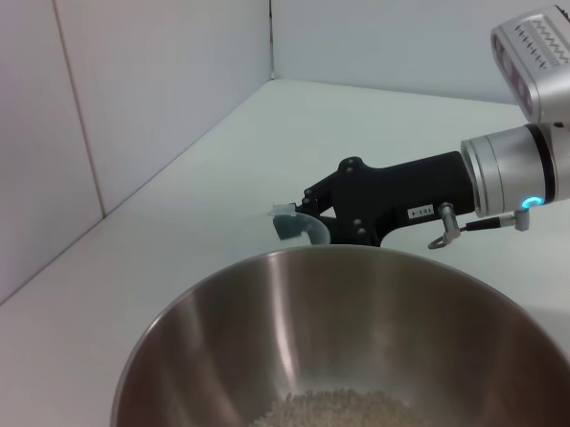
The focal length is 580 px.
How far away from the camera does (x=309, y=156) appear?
2.158 ft

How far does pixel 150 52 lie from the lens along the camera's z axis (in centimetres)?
57.3

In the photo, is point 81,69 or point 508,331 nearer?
point 508,331

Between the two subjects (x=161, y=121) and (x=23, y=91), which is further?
(x=161, y=121)

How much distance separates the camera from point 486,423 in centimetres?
32.9

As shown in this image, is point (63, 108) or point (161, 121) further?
point (161, 121)

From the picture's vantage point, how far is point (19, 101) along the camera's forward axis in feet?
1.440

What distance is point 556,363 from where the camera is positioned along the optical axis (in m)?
0.286

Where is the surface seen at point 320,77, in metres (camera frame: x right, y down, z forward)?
(0.050, -0.194, 0.834)

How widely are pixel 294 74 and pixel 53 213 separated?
17.83 inches

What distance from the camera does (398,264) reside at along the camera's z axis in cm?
36.5

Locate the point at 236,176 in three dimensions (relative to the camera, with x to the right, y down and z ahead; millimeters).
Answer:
(-52, -40, 624)

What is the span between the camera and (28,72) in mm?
441

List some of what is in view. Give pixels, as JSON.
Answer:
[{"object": "grain cup", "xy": [297, 223]}]

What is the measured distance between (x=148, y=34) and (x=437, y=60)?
1.260ft

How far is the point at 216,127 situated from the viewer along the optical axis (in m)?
0.726

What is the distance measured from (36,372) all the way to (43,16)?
26.1 centimetres

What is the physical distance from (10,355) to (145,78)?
287 millimetres
